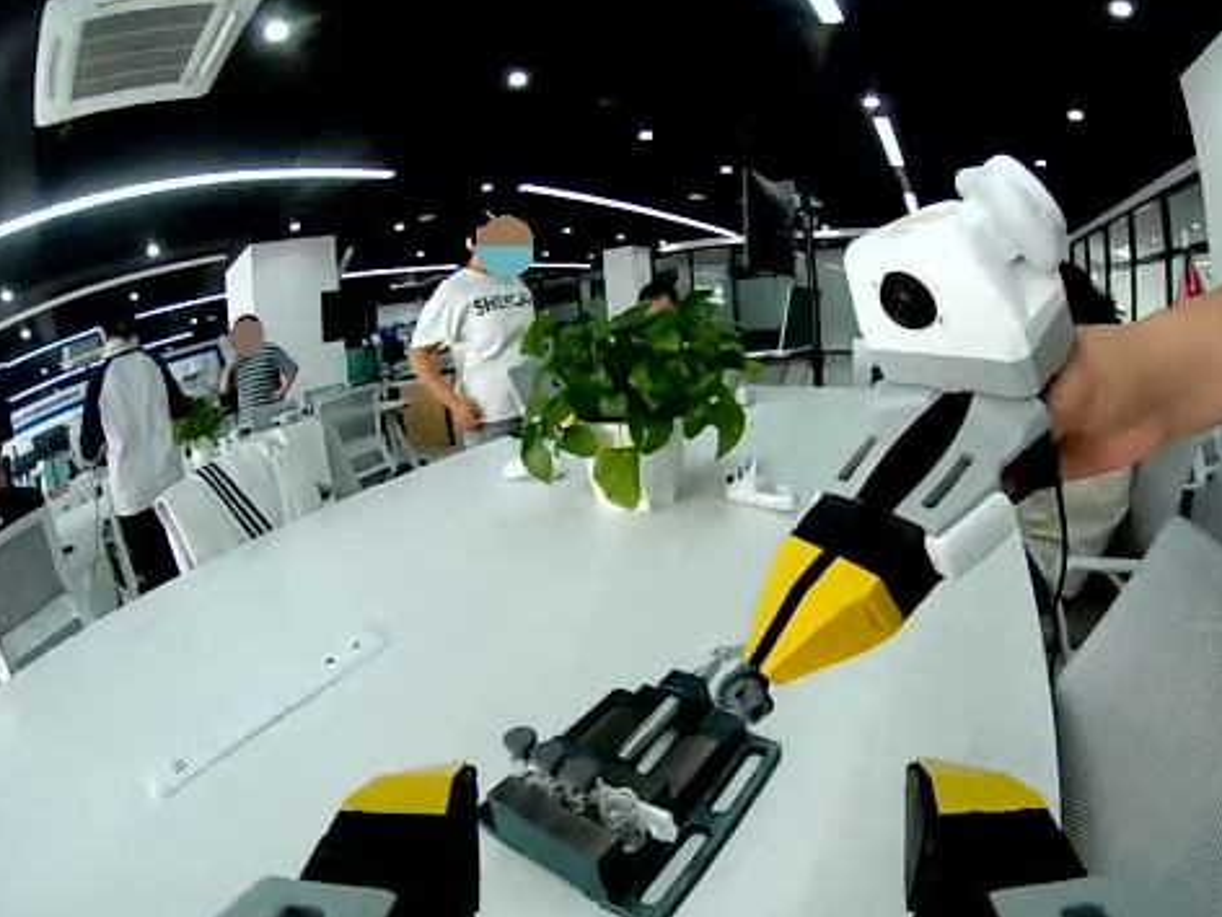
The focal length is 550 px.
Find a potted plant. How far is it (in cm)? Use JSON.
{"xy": [633, 382], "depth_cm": 67.5}
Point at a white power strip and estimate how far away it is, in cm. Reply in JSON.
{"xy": [270, 705], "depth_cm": 37.8}
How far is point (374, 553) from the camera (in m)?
0.703
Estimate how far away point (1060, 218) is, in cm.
13.3
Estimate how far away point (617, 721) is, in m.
0.337
